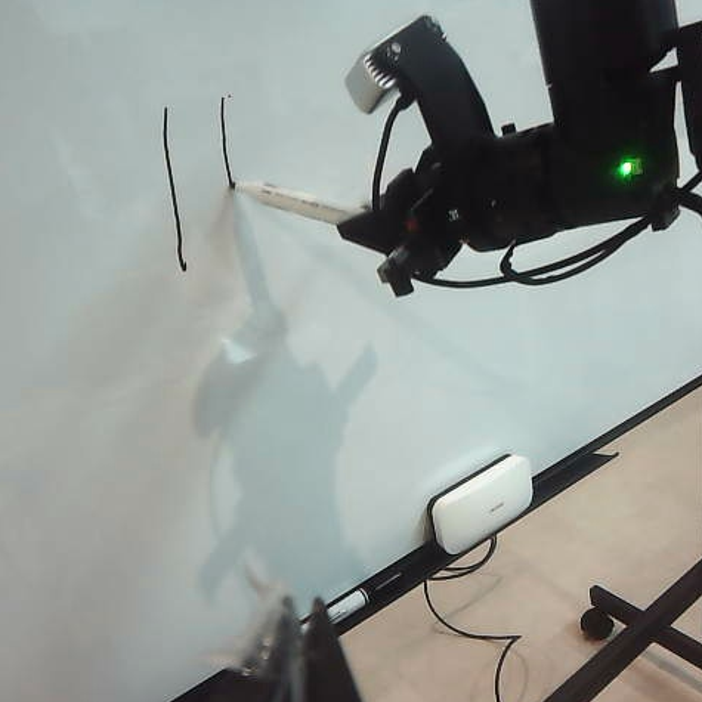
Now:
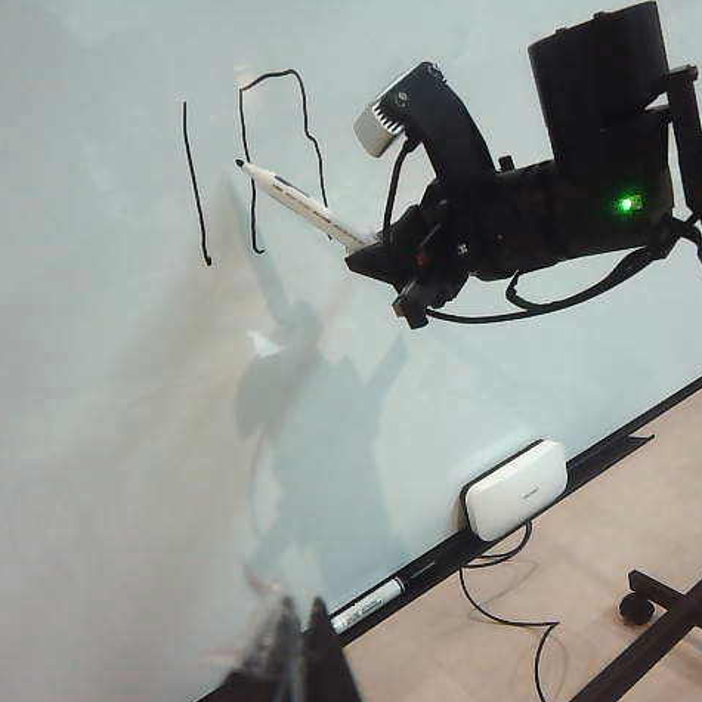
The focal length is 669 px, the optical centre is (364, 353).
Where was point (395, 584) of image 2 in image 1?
[360, 595]
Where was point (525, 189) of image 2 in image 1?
moved
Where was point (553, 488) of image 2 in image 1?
[519, 502]
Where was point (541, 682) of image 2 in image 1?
[501, 695]
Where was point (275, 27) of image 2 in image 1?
[259, 38]
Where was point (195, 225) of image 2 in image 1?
[172, 230]
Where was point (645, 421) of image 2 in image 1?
[610, 439]
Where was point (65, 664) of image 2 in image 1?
[22, 670]
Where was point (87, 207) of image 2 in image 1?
[63, 208]
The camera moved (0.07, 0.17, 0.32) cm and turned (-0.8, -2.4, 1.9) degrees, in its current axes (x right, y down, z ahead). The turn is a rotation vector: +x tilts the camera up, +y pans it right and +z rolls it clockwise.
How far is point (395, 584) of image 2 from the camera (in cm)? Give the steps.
In image 1: (360, 595)
Lens distortion: small
With the camera's turn undone = (360, 595) rotated by (0.8, 2.4, -1.9) degrees = (396, 584)
Shift in x = 396 - 395 = 1 px, too small to triangulate
Depth by eye ≈ 63.3 cm
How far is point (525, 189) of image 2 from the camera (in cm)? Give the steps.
In image 1: it moved, so can't triangulate
Depth by eye ≈ 36.5 cm
